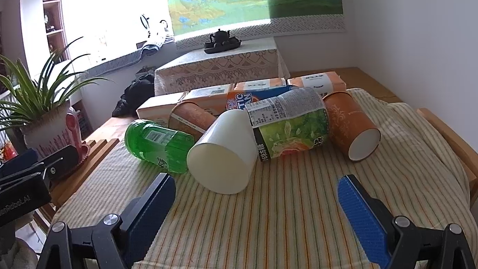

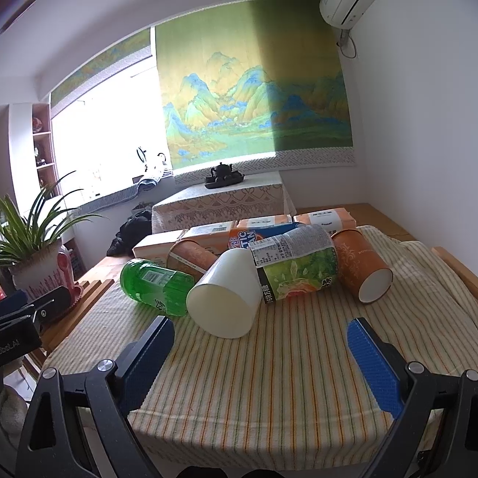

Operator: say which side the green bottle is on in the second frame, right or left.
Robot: left
